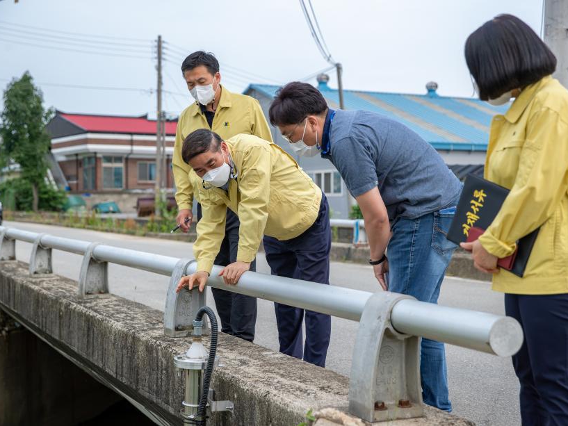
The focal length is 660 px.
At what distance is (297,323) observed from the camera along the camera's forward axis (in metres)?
4.11

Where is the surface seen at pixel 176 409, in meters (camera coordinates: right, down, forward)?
(-0.56, 1.02, 3.46)

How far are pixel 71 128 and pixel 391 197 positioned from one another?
46606 millimetres

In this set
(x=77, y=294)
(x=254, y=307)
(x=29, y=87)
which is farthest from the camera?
(x=29, y=87)

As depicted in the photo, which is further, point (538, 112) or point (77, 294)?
point (77, 294)

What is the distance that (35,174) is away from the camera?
36968 mm

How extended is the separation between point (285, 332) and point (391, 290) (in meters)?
1.04

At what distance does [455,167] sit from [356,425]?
1826 cm

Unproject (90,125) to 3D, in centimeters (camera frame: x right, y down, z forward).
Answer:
(-1355, -614, 4672)

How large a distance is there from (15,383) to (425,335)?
6.70 metres

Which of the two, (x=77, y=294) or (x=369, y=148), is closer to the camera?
(x=369, y=148)

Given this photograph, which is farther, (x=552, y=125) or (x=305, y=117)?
(x=305, y=117)

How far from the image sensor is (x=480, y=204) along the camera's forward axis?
2386mm

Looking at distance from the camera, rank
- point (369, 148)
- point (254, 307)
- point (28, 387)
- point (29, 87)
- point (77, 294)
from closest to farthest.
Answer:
point (369, 148)
point (254, 307)
point (77, 294)
point (28, 387)
point (29, 87)

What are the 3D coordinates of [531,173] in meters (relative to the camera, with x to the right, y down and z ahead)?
(0.80, -0.13, 2.13)

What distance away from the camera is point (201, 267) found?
147 inches

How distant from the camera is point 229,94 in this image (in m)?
4.69

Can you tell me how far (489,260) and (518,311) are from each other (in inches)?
10.1

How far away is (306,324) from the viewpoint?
3.93 metres

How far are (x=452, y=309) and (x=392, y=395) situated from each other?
1.48 feet

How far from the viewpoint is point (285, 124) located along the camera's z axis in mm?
3313

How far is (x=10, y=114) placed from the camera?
36.3 m

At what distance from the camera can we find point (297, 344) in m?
4.19
